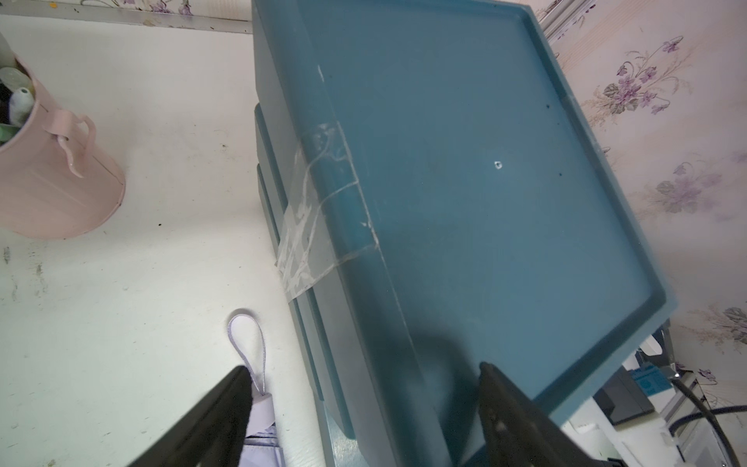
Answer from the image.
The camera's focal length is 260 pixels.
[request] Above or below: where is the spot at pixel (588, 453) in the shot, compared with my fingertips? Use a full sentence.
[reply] In the shot, the spot at pixel (588, 453) is below the fingertips.
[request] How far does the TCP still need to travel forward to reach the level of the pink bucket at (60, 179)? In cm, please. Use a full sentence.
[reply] Counting only the direction the gripper points, the pink bucket at (60, 179) is ahead of the jaw tips by 12.3 cm.
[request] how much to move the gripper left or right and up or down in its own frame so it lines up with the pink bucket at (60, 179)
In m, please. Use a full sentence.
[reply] To center the pink bucket at (60, 179) on the tool axis, the gripper moves 0.224 m left and 0.034 m up.
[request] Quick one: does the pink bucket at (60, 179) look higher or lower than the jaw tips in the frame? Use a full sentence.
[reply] In the frame, the pink bucket at (60, 179) appears higher than the jaw tips.
